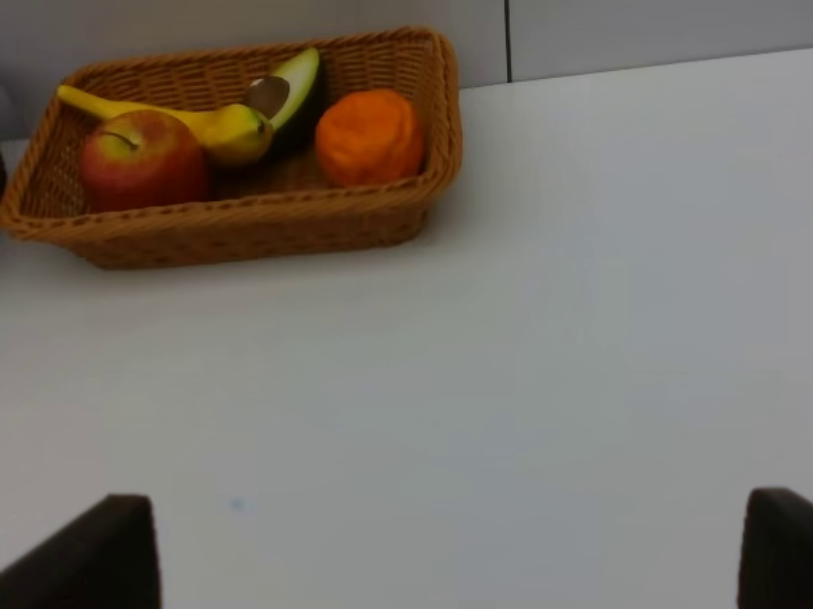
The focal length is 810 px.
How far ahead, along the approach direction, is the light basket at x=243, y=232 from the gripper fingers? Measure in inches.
15.5 in.
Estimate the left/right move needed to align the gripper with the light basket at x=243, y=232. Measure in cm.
Left: 11.9 cm.
